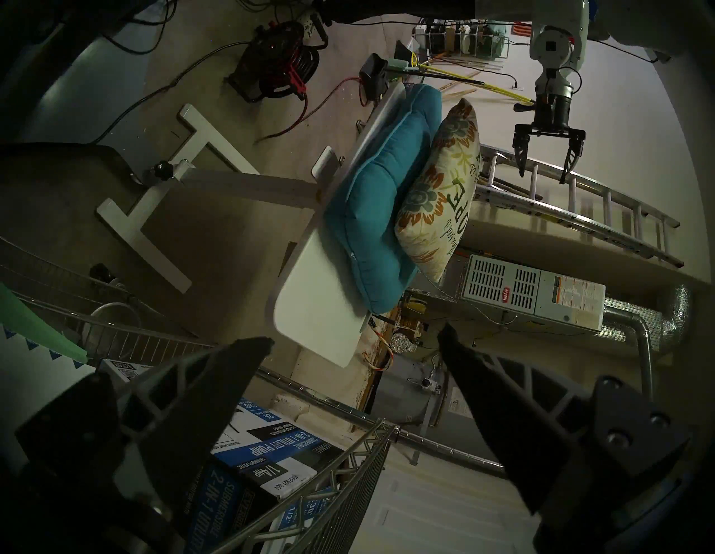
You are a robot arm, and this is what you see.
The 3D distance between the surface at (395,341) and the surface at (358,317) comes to 156.2 centimeters.
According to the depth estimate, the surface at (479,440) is 171.2 centimeters from the camera.
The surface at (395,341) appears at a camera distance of 220.9 centimeters.
